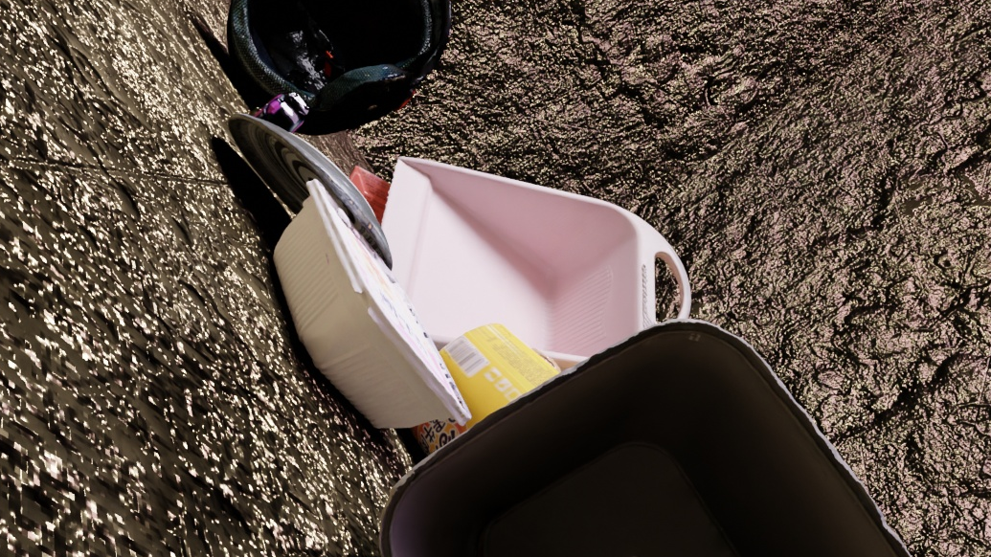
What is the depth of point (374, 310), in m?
0.565
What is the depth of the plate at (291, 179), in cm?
71.1
